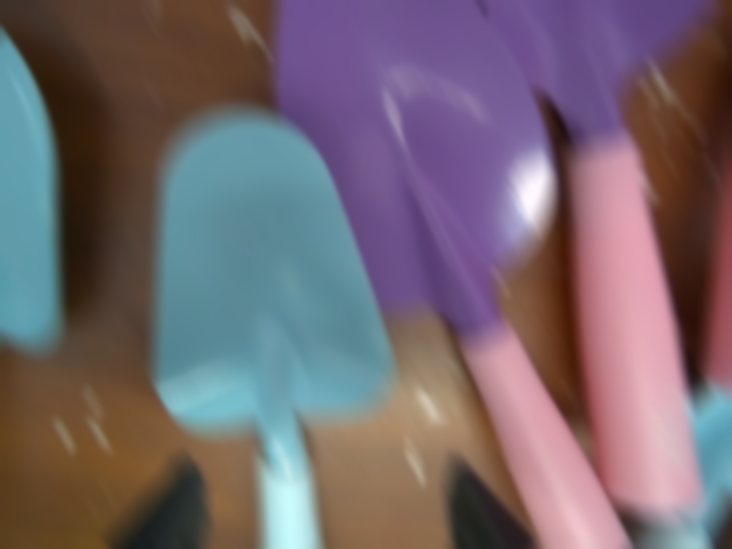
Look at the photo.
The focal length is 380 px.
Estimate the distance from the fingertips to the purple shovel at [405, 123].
8.8 centimeters in a straight line.
